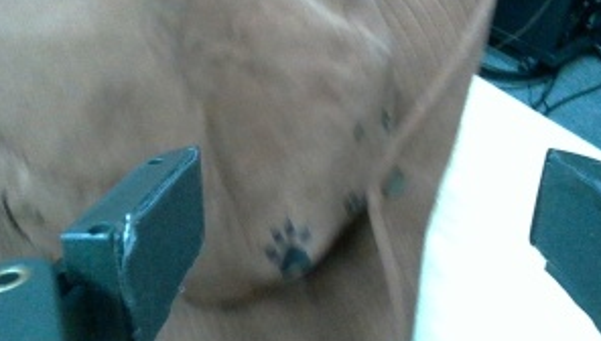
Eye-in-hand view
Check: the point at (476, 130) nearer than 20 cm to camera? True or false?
false
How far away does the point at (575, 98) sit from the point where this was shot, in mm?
about 1485 mm
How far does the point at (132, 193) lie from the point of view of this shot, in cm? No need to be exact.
about 8 cm
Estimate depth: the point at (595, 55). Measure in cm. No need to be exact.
about 167 cm
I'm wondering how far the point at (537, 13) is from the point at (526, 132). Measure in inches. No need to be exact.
about 46 in
